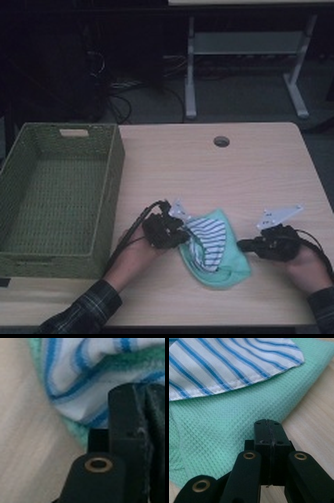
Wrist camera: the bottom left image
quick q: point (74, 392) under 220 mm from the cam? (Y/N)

Y

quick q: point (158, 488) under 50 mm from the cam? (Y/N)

N

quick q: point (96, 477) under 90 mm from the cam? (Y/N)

Y

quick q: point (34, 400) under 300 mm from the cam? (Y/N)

Y

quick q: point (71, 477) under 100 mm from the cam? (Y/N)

Y

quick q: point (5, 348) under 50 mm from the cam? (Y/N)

N

